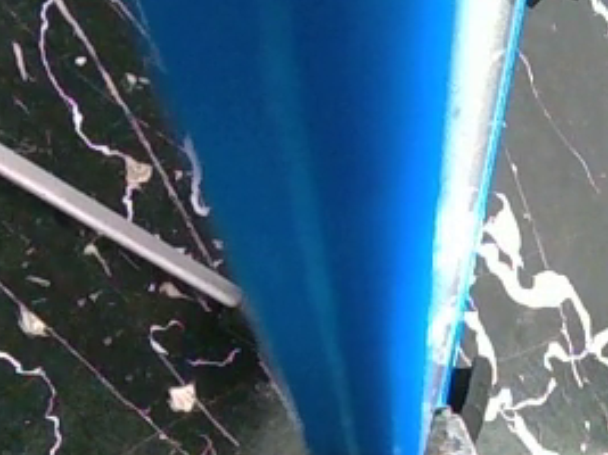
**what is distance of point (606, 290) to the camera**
30.4cm.

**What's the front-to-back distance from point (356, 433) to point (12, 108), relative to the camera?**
12.2cm.

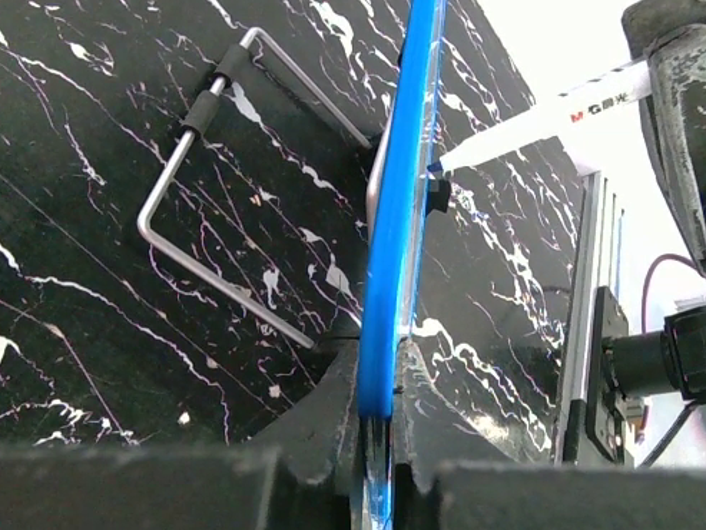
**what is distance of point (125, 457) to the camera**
3.4cm.

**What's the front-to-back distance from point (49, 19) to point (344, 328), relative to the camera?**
7.4cm.

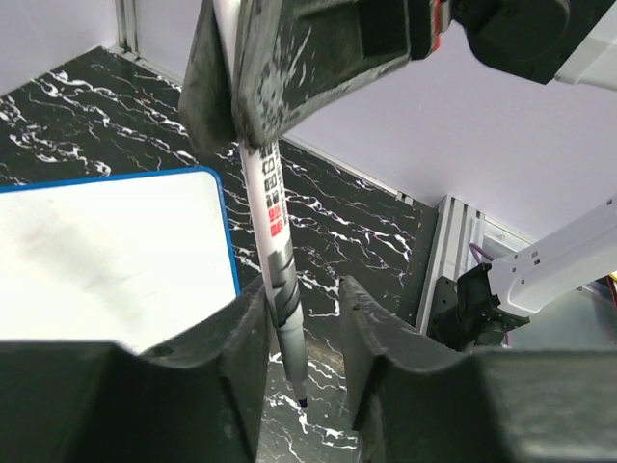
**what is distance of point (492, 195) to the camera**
75.1cm.

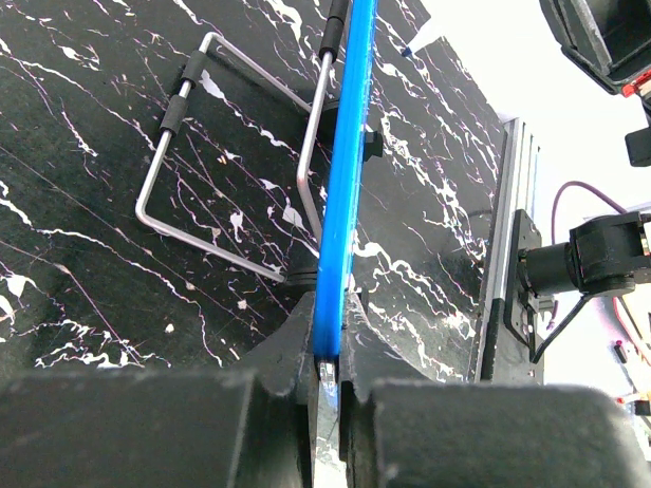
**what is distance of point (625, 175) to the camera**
76.1cm.

